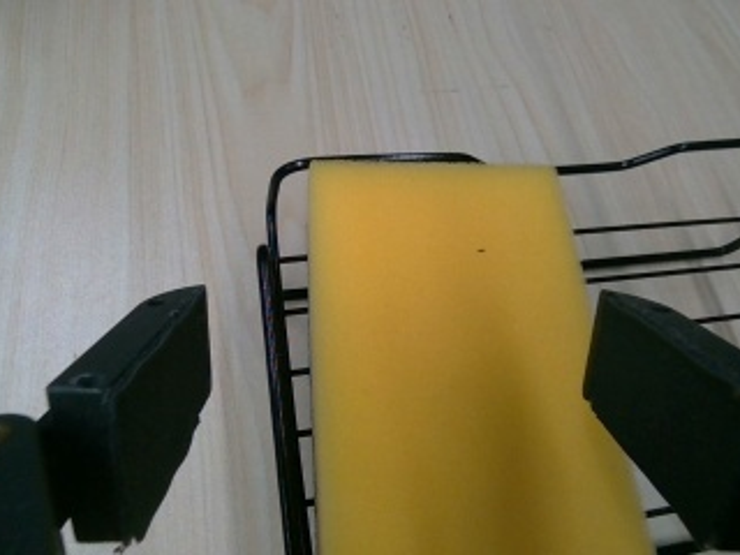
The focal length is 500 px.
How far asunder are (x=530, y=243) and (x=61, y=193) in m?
0.173

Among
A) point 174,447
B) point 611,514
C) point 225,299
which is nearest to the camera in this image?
point 174,447

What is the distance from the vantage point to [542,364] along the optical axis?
0.407 feet

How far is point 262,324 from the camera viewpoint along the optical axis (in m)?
0.178

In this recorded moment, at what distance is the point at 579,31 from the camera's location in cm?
27.0

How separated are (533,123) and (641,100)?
0.064m

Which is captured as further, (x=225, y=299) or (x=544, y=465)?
(x=225, y=299)

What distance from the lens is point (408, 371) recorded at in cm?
11.9

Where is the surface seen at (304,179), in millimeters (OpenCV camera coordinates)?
(-28, -41, 211)

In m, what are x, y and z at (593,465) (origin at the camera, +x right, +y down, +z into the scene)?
(0.050, 0.043, 0.116)

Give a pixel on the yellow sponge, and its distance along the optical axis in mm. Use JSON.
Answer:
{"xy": [459, 357], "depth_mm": 122}

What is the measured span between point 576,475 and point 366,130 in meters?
0.162

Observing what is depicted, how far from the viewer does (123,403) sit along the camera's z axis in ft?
0.204

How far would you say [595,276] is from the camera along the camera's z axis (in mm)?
212

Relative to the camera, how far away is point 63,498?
0.206ft

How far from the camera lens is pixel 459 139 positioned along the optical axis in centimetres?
22.9

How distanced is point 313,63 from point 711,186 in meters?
0.195

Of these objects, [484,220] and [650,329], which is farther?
[484,220]
